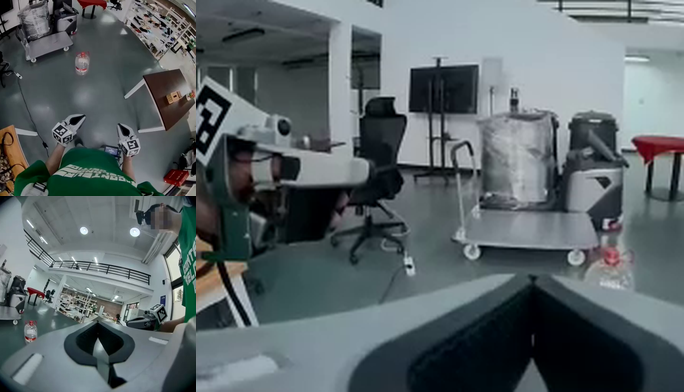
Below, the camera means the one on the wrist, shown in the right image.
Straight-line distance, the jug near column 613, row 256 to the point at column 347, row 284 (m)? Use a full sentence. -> The jug near column 613, row 256 and the point at column 347, row 284 are 1.67 meters apart.
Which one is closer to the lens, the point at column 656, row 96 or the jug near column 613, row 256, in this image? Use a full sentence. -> Of the point at column 656, row 96 and the jug near column 613, row 256, the one in front from the camera's view is the jug near column 613, row 256.
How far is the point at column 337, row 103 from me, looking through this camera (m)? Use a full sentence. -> The point at column 337, row 103 appears at a camera distance of 4.20 meters.
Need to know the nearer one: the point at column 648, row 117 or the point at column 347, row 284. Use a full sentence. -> When the point at column 648, row 117 and the point at column 347, row 284 are compared by distance to the camera, the closer is the point at column 347, row 284.
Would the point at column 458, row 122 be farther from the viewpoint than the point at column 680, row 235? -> yes
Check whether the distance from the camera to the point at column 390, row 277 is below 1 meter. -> no
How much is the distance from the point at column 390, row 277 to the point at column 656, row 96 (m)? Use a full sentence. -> The Euclidean distance from the point at column 390, row 277 to the point at column 656, row 96 measures 6.32 meters.
